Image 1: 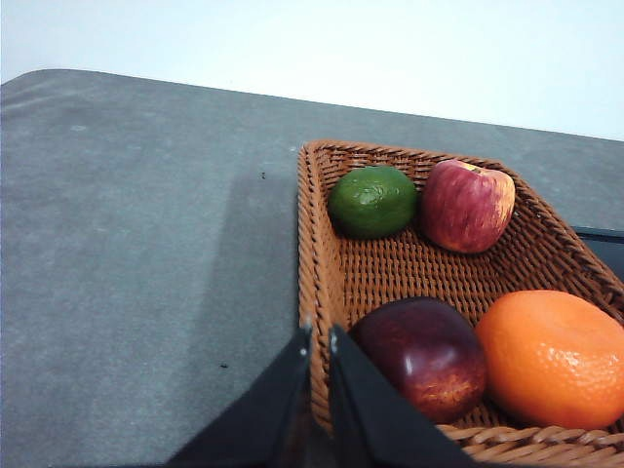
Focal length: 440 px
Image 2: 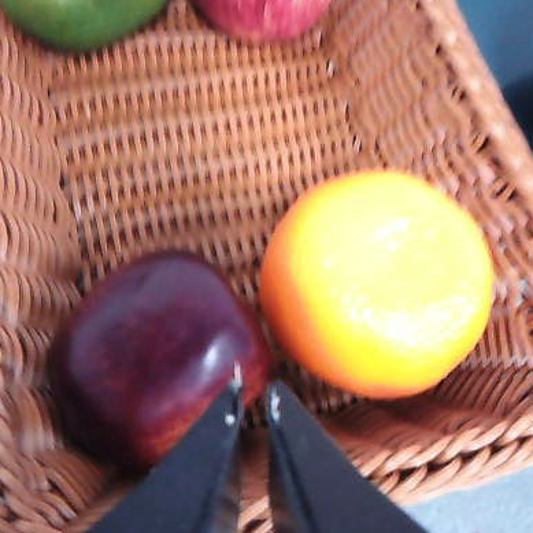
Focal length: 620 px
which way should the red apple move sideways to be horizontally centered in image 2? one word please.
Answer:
right
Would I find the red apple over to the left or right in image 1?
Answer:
right
